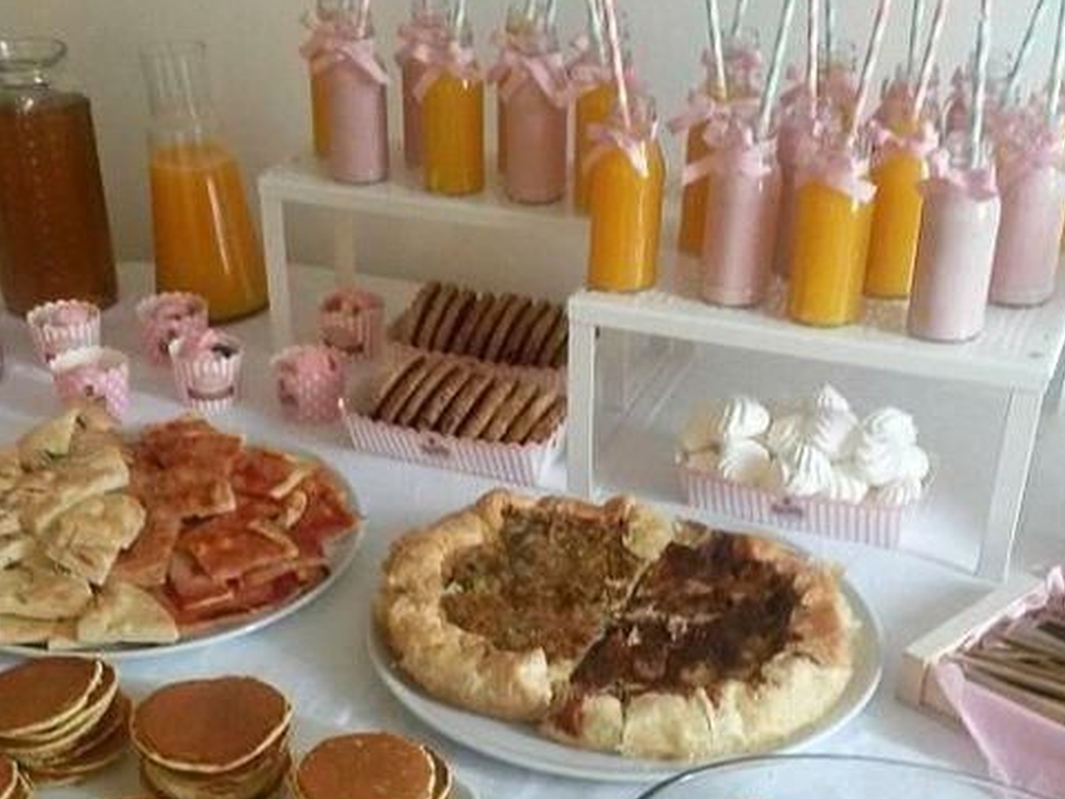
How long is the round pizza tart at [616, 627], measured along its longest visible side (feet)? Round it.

About 1 ft

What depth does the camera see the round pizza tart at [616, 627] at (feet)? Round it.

About 5 ft

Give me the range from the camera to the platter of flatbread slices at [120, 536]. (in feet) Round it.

About 5 ft

